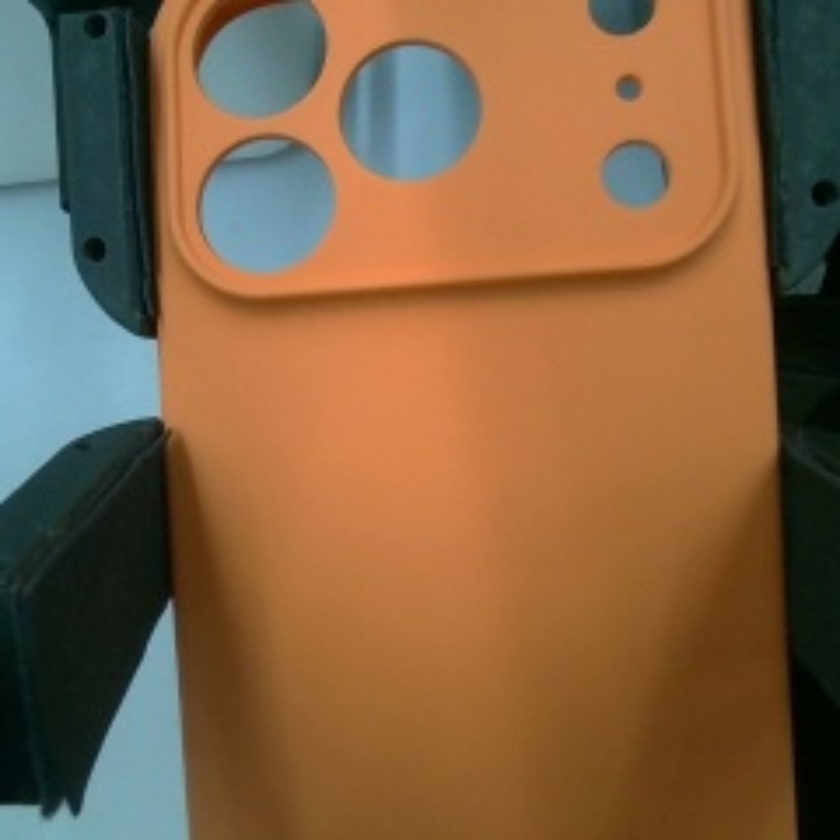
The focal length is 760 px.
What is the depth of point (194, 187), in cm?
9.7
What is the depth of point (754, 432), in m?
0.089
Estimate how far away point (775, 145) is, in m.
0.090
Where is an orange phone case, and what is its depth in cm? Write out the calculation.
Location: (467, 400)
Edges: (176, 434), (770, 406)
Size in pixels = √((770 - 176)² + (434 - 406)²) = 595 px
True size ≈ 7.2 cm
Distance from the camera = focal length · true size / size in pixels = 760 · 7.2 / 595 = 9.2 cm
